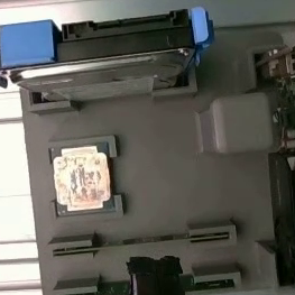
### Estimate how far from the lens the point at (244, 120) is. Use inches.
8.7 in

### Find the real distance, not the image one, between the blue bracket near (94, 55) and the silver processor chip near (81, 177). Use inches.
6.0 in

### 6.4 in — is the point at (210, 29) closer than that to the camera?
no

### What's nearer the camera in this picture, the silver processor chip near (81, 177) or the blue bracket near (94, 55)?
the blue bracket

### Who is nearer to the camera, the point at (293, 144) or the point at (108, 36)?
the point at (108, 36)

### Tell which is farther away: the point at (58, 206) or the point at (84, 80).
the point at (58, 206)

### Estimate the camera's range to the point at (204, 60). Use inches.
14.0 in

